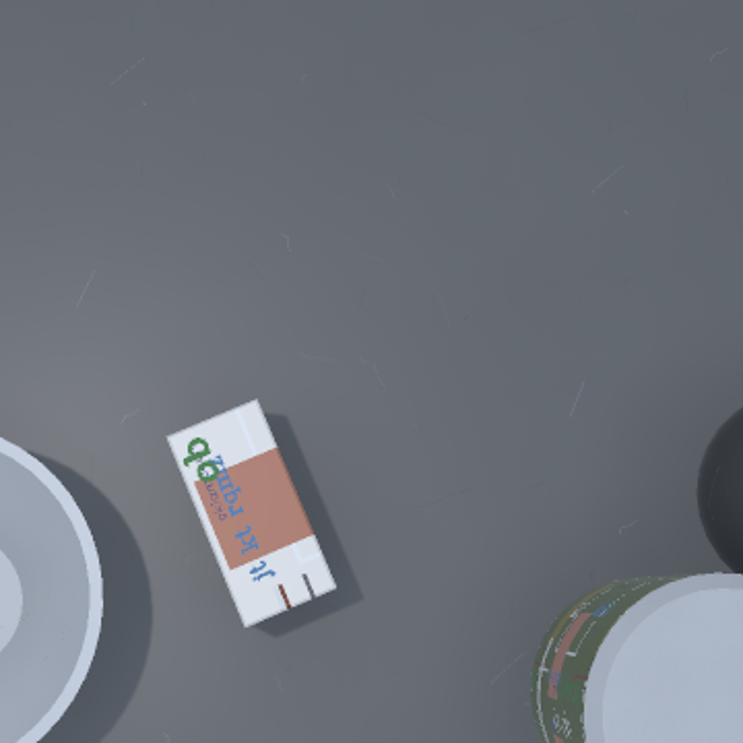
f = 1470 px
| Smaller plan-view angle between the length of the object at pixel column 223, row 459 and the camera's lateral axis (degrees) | 67° |
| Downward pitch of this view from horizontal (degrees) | 81° |
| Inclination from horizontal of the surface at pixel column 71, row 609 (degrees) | 56° |
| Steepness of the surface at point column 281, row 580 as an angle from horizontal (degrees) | 0° |
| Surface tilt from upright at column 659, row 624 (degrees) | 89° |
